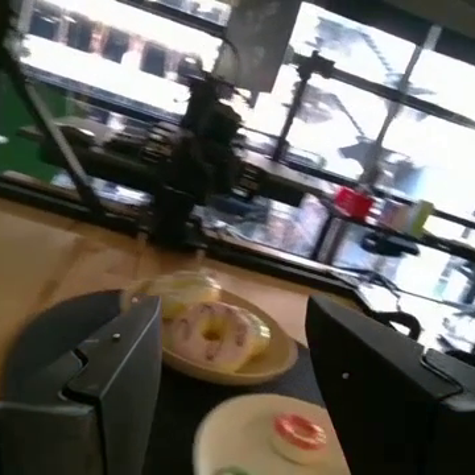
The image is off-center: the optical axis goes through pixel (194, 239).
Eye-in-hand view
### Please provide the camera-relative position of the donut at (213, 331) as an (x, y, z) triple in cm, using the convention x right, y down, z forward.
(1.3, 9.4, 43.9)

